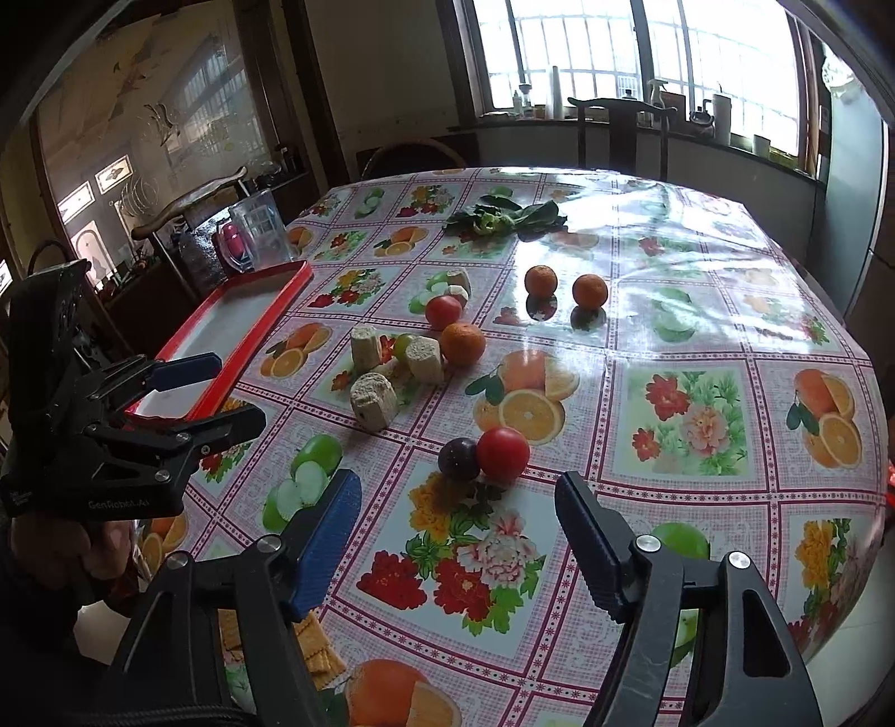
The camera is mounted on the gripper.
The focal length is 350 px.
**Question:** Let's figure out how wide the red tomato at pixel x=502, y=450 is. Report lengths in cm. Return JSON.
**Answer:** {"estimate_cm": 3.1}

